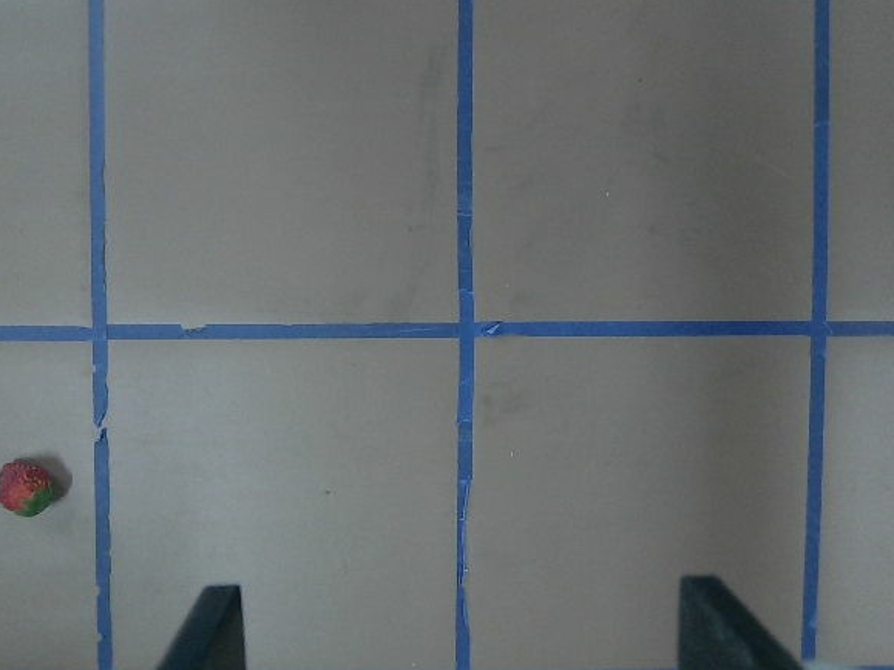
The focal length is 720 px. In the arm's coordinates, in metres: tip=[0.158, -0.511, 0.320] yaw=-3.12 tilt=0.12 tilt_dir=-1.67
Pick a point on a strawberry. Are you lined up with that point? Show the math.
Strawberry: pixel (23, 482)
Spot straight below the gripper: (419, 435)
Gap right in the picture ≈ -0.251 m
Gap up in the picture ≈ -0.022 m
Picture right, in the arm's axes = (cos(yaw), sin(yaw)) = (cos(-3.12), sin(-3.12)) = (-1.000, -0.022)
Picture up, in the arm's axes = (-sin(yaw), cos(yaw)) = (0.022, -1.000)
Move = gap right * picture right + gap up * picture up = -0.251 * (-1.000, -0.022) + (-0.022) * (0.022, -1.000) = (0.251, 0.028) m
Goal = tip + move = (0.158, -0.511) + (0.251, 0.028) = (0.409, -0.483) m
Length of the move = sqrt(0.251^2 + 0.028^2) = 0.253 m
Lined up (within 0.02 m)? 0.253 >= 0.02, so no
